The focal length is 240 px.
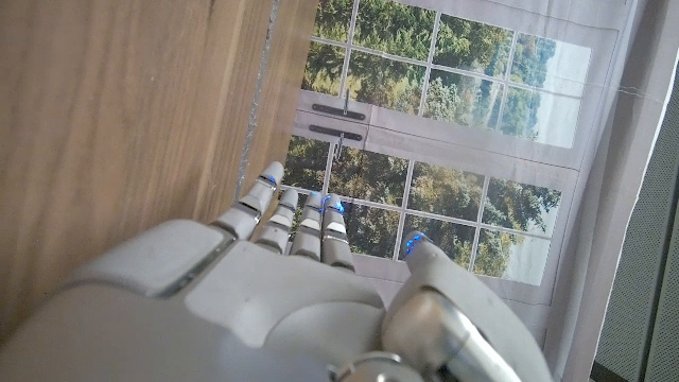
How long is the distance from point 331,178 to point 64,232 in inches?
18.55

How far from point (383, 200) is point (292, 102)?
11.36 inches

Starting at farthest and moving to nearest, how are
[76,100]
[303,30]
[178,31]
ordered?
[303,30] > [178,31] > [76,100]

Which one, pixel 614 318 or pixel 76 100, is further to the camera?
pixel 614 318

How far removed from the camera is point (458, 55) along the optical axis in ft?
1.879

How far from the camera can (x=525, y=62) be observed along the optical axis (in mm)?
581

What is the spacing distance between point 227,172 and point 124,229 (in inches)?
4.98

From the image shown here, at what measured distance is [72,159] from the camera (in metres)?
0.102

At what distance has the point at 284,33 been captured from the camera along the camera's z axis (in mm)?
347

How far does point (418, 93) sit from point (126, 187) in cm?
58.0

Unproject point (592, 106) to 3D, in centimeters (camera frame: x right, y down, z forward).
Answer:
(62.1, -21.5, 59.3)

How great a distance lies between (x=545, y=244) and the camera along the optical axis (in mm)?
607

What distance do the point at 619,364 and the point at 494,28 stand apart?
1404 mm

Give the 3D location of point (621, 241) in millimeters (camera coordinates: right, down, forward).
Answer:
(687, 96, 589)

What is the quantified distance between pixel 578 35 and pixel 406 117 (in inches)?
18.26

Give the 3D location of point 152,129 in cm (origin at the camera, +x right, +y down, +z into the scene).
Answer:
(-11.4, -3.8, 14.2)

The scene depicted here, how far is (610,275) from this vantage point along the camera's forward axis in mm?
591

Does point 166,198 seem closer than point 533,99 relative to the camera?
Yes

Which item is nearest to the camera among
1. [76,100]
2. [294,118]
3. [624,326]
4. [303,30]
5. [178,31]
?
[76,100]

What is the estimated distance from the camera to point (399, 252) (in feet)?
1.909

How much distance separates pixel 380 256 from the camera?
1.897 feet

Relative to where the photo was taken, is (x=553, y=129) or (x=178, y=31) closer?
(x=178, y=31)

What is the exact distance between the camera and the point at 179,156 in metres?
0.171
